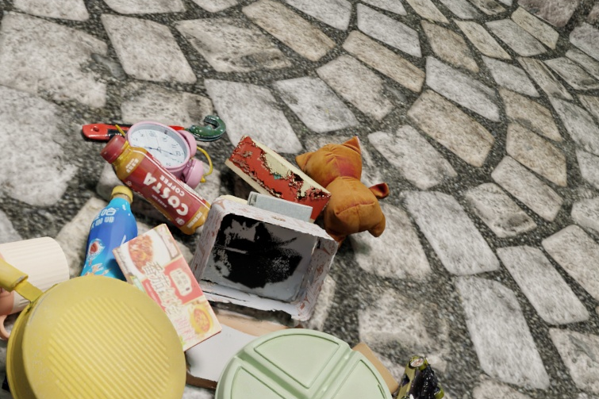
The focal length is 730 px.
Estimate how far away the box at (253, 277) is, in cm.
99.6
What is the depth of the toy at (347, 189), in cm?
123.6
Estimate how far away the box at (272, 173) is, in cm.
117.2
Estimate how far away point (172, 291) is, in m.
0.886
